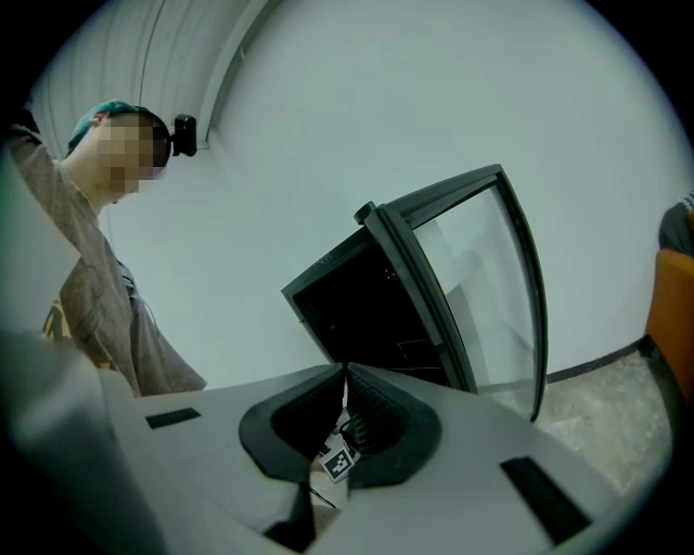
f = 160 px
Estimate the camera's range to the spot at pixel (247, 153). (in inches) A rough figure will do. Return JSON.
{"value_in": 32}
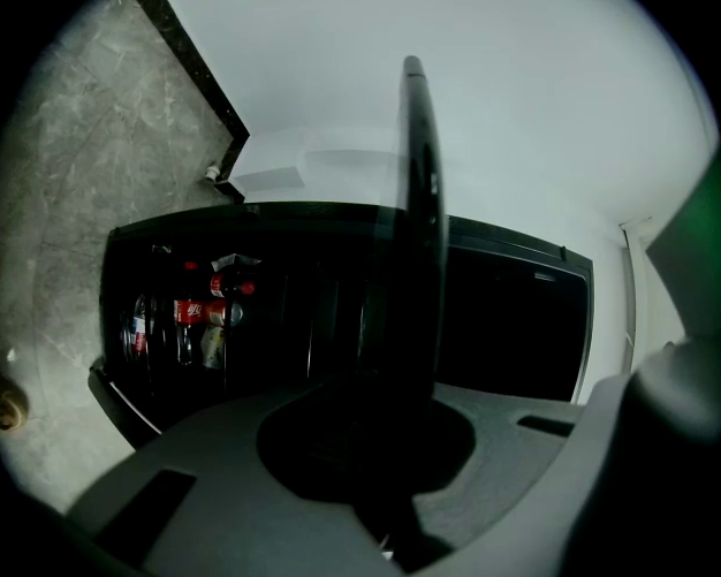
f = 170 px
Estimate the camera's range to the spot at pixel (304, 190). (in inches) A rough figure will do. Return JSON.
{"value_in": 23}
